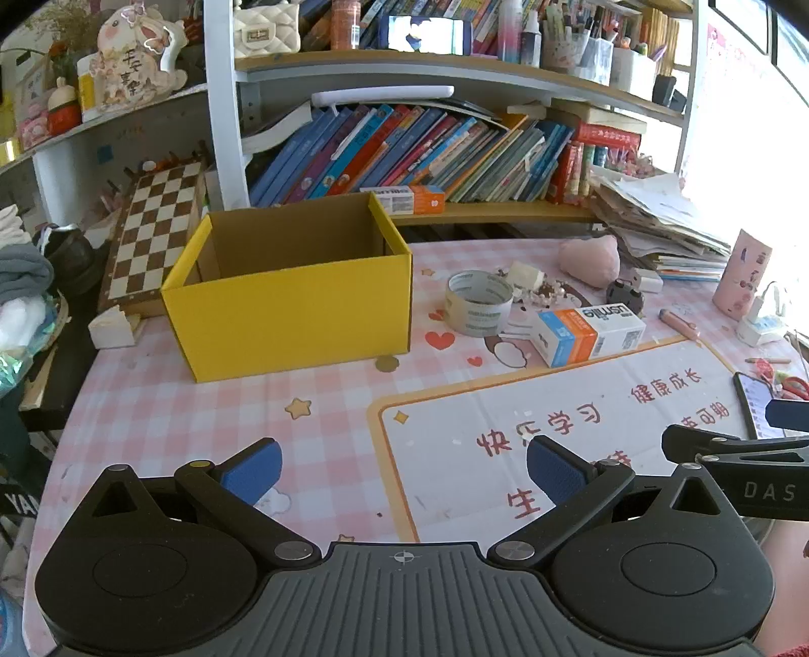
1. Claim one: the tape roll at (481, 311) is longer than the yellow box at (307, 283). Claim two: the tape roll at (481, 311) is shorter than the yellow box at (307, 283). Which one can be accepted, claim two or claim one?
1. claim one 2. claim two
2
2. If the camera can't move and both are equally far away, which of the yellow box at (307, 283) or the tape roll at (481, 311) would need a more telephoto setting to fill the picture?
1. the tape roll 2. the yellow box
1
